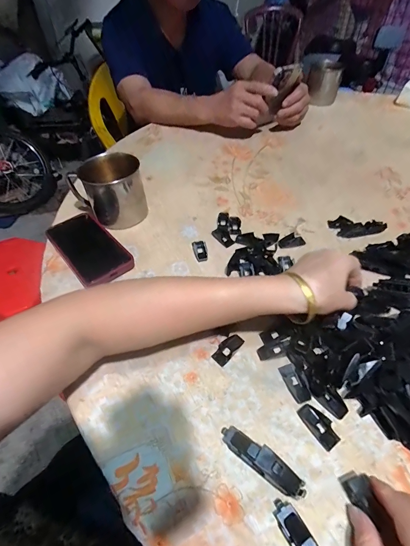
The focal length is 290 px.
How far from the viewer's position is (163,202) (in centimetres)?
53.4

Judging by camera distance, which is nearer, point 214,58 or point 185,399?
point 185,399

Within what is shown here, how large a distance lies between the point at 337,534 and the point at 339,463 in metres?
0.052

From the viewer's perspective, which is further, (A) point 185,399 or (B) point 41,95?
(B) point 41,95

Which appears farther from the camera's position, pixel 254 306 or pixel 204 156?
pixel 204 156

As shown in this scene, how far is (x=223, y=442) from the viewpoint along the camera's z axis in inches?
11.09

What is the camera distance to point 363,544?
21.8 cm

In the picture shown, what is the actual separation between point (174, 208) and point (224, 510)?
1.412 ft

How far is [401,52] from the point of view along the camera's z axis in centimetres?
192.4

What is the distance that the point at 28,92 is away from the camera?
1.741 metres

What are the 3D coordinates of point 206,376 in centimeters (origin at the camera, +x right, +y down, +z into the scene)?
(0.2, 11.6, 32.4)

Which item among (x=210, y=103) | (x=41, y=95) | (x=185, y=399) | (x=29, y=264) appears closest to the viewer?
(x=185, y=399)

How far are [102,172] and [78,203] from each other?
0.083 m

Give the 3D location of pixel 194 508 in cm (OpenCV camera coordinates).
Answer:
(-0.9, 20.3, 24.9)

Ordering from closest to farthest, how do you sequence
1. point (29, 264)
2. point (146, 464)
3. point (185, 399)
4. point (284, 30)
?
point (146, 464), point (185, 399), point (29, 264), point (284, 30)

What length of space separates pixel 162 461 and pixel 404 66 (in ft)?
8.493

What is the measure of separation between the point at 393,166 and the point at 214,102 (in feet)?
1.377

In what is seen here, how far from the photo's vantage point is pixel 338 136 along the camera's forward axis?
0.688m

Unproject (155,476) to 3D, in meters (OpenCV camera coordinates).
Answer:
(-0.046, 0.186, 0.263)

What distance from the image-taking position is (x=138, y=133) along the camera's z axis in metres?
0.741

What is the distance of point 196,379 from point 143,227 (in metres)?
0.273

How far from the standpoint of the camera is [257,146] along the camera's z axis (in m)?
0.684

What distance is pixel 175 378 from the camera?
12.68 inches
